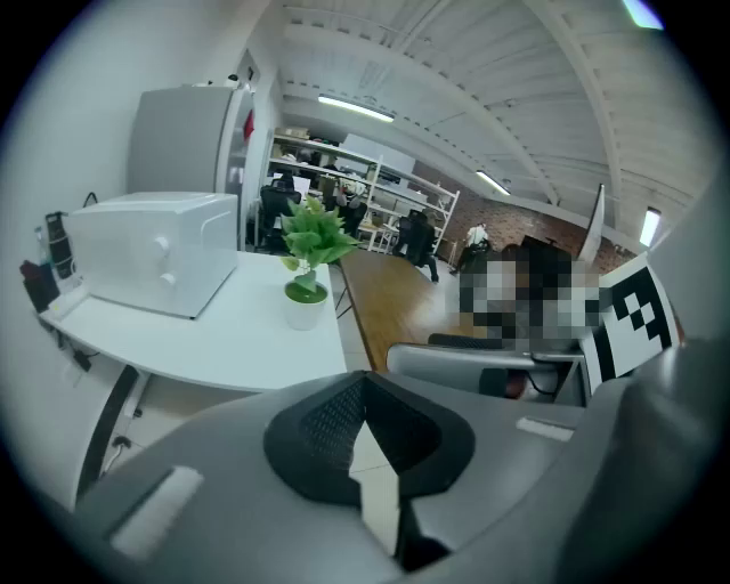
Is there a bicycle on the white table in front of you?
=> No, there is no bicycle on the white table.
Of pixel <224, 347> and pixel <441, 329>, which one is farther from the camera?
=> pixel <441, 329>
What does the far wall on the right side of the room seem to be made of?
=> It seems to be made of brick.
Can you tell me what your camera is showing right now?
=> I see a fisheye view of an indoor workspace with a potted plant and a white box-shaped appliance on a white table, a wooden table beside it, and shelves and chairs in the background.
